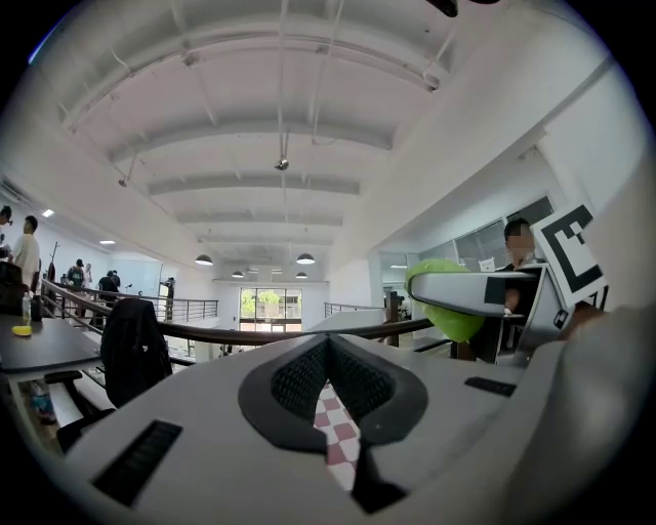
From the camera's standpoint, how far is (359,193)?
3.34 m

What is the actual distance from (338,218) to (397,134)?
116.83 inches

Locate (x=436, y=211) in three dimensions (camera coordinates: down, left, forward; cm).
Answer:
(-60.5, -132.3, 162.8)

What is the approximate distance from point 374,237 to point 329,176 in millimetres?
1592

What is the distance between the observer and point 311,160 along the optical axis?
8.416 feet

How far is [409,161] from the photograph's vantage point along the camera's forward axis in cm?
171.7

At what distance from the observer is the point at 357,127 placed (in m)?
1.83

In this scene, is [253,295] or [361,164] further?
[253,295]

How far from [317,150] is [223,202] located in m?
2.79

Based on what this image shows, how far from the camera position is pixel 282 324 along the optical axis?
6.53m

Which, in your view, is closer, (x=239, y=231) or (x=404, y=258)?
(x=404, y=258)

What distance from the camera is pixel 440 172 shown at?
1.28 metres

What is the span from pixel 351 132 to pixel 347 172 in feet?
3.34

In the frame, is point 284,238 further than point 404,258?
Yes

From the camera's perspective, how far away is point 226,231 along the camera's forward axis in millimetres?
4639

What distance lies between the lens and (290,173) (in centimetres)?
289.1

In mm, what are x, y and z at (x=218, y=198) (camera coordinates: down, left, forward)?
(-1568, 2734, 3251)
